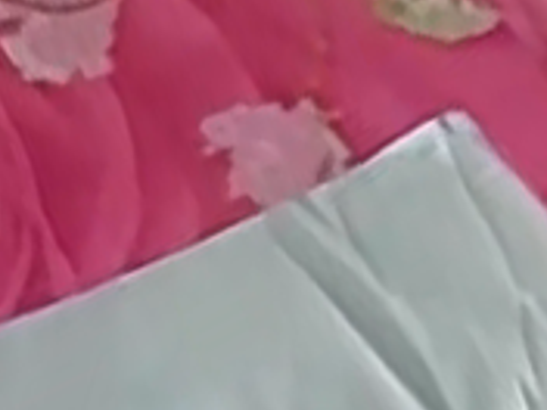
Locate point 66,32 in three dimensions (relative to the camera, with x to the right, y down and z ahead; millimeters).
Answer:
(-57, -48, 544)

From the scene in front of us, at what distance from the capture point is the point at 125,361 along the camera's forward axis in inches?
17.74

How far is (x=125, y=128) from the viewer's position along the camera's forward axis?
515 mm

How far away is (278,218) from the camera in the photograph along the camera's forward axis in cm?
48.2

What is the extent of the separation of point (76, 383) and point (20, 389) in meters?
0.013

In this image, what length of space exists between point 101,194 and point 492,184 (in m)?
0.101

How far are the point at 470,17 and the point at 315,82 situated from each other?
51 mm

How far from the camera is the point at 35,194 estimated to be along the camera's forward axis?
0.497 metres

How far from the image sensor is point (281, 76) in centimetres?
52.9

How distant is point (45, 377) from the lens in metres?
0.446

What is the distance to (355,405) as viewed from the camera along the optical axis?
443 mm

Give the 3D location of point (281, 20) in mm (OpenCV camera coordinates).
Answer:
(2, -52, 544)

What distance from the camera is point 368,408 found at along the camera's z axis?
0.442 meters

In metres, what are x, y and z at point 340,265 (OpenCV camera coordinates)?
(0.016, 0.015, 0.471)

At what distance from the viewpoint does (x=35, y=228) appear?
19.24 inches
